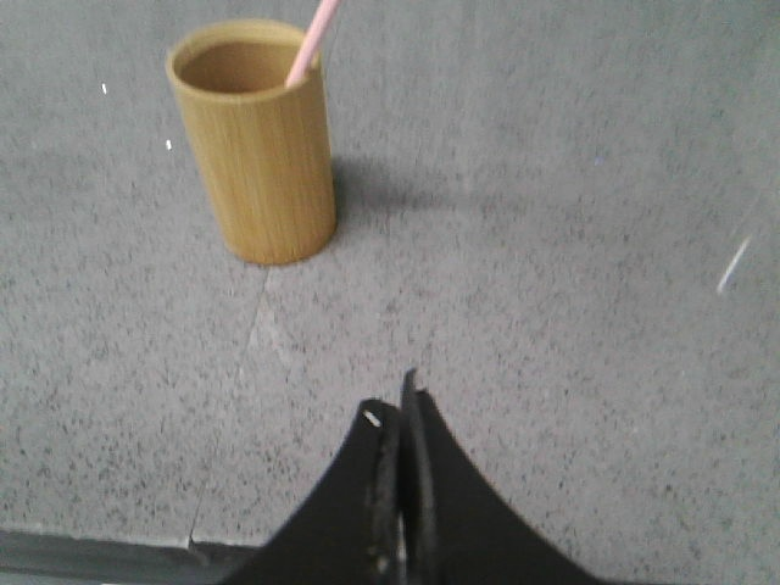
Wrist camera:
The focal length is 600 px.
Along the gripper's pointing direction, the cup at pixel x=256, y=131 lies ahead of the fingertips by 22 cm.
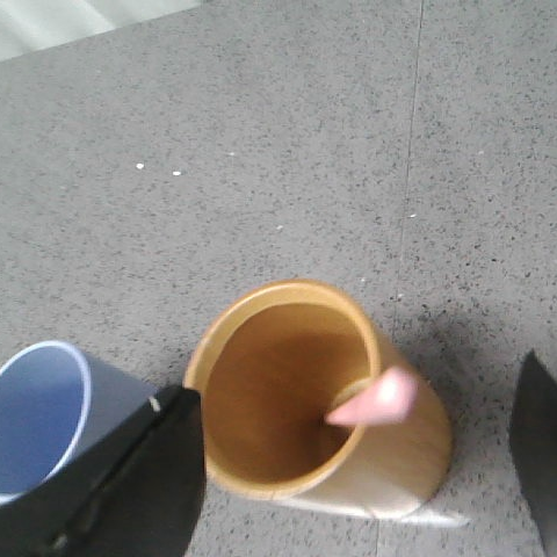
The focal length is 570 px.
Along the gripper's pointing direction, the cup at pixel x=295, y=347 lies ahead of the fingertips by 14 cm.
